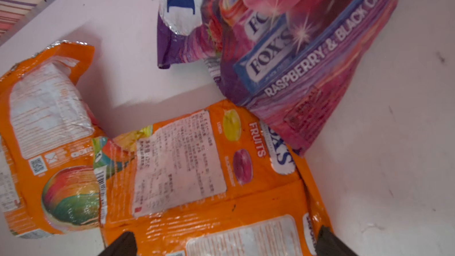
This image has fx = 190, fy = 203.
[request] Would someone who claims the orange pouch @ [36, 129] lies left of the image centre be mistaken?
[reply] No.
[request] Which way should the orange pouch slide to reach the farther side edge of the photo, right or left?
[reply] Right.
